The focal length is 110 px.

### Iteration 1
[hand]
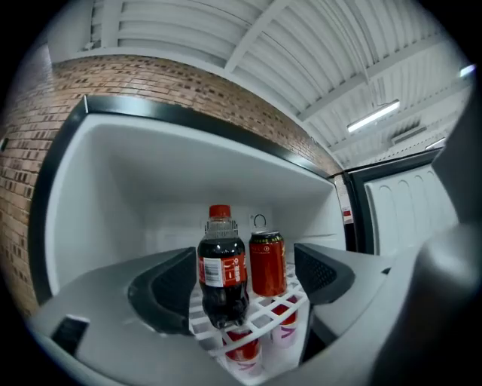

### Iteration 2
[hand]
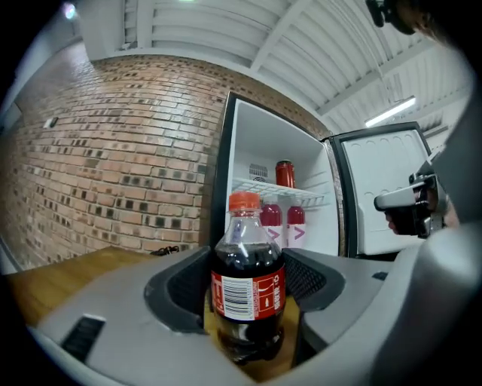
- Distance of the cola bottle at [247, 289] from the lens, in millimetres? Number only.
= 78
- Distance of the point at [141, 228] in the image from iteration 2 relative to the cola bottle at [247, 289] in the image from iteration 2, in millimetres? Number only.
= 603
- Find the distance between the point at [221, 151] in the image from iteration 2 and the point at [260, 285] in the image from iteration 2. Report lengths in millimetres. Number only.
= 191
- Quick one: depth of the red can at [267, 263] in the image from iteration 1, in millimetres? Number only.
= 166
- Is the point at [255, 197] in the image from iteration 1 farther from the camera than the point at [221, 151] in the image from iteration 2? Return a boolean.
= true
